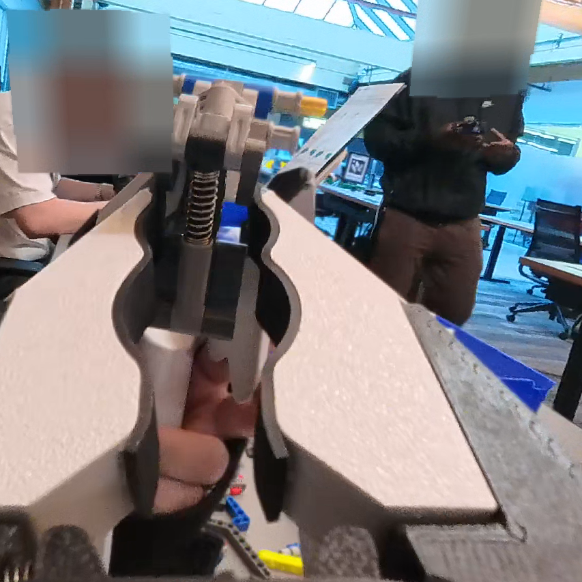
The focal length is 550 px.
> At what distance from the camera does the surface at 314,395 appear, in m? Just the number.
0.080
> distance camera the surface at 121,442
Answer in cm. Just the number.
7.0
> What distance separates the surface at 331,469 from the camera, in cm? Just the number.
7.1
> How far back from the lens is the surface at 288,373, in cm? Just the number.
8.2
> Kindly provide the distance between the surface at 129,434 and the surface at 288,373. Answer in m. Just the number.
0.024
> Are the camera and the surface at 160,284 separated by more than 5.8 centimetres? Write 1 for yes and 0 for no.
1
